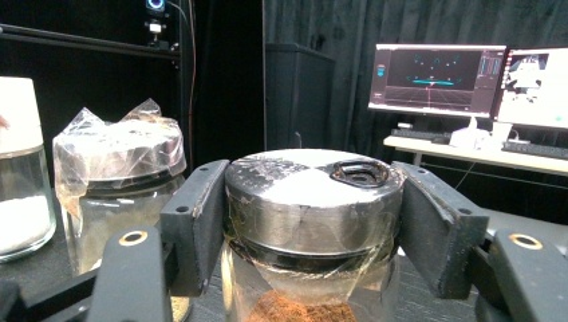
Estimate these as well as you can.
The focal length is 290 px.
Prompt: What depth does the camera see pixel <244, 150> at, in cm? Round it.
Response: 144 cm or so.

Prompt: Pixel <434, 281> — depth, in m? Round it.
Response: 0.07 m from the camera.

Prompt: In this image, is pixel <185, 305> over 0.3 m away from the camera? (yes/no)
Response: no

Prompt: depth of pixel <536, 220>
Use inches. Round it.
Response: Maybe 56 in.

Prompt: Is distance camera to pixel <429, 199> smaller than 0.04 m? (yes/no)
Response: no

